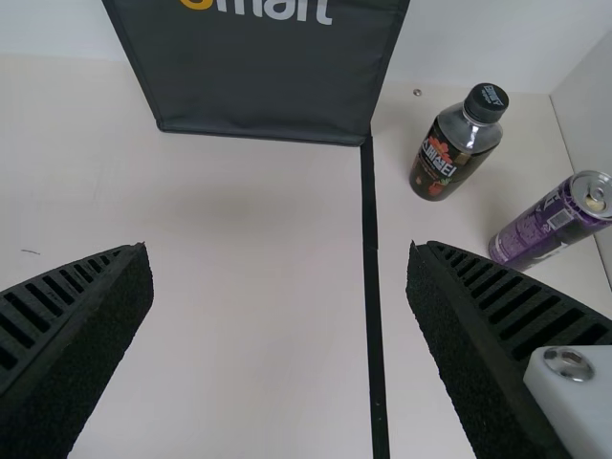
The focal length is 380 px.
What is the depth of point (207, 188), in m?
0.495
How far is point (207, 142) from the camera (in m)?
0.525
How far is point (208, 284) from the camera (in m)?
0.440
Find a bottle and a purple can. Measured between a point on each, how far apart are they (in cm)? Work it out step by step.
Bottle: pixel (458, 142), depth ≈ 40.8 cm
Purple can: pixel (545, 225), depth ≈ 38.4 cm
Offset across the image ≈ 12.1 cm
Depth offset = 40.8 - 38.4 = 2.4 cm
Straight-line distance = sqrt(offset across the image^2 + depth offset^2) = sqrt(12.1^2 + 2.4^2) = 12.3 cm
